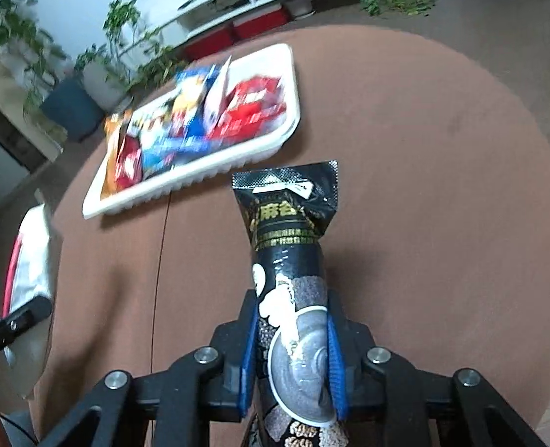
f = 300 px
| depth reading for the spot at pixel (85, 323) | 24.2 cm. |
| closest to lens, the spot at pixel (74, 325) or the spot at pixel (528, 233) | The spot at pixel (528, 233). |
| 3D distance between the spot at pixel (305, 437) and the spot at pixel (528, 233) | 16.3 cm. |
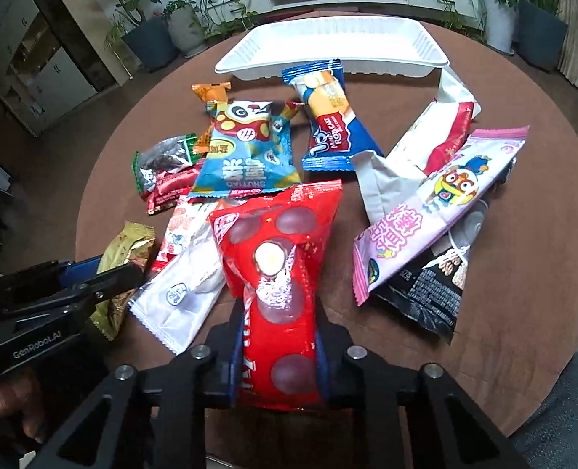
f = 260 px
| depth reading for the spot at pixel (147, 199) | 20.1 cm. |
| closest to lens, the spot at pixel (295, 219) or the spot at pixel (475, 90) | The spot at pixel (295, 219). |
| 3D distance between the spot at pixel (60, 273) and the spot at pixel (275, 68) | 28.4 cm. |
